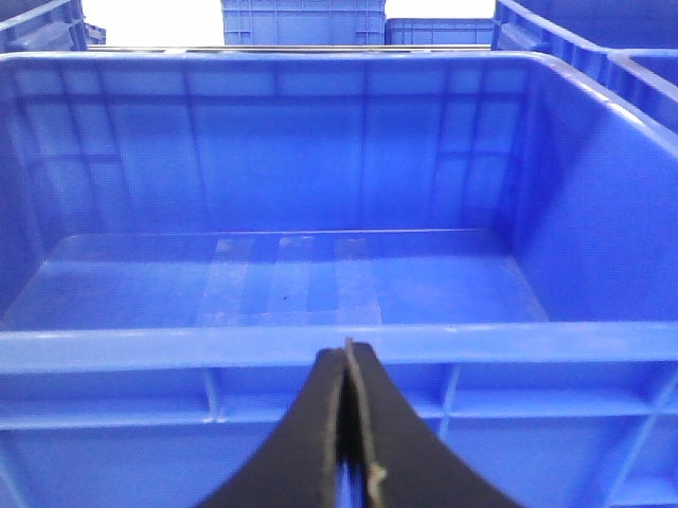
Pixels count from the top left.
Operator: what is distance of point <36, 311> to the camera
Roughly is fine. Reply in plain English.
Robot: That's 38 cm.
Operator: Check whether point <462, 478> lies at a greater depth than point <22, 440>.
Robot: No.
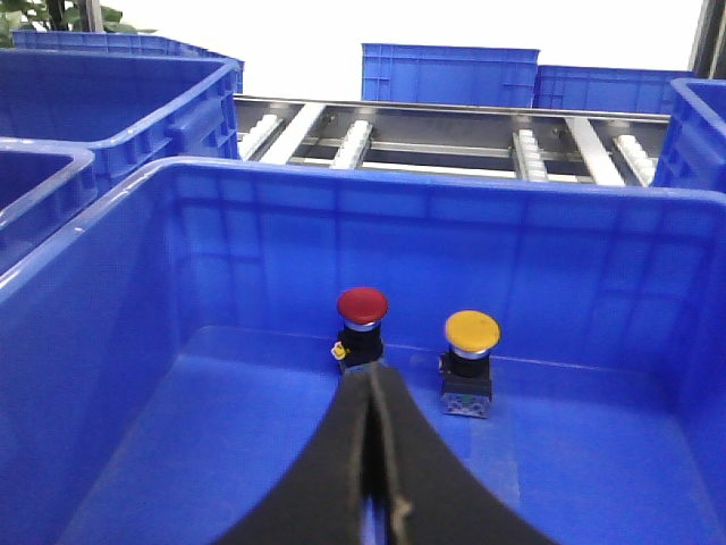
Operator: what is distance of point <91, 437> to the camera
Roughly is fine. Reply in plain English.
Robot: That's 36 cm.
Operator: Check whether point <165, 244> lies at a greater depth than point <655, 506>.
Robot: Yes.
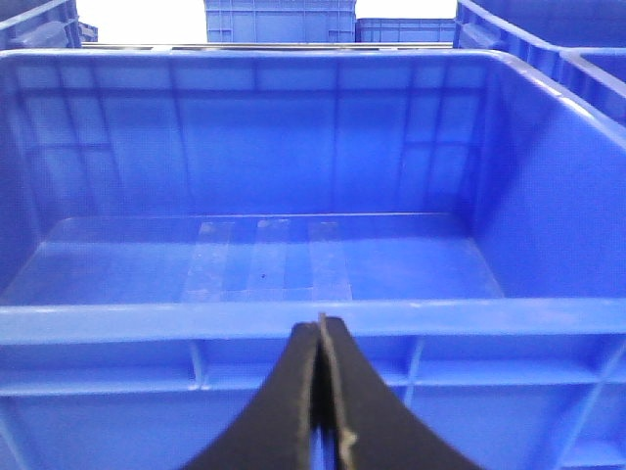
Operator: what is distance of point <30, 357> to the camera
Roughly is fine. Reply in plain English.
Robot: That's 15 cm.
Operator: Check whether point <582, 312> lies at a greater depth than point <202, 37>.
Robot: No.
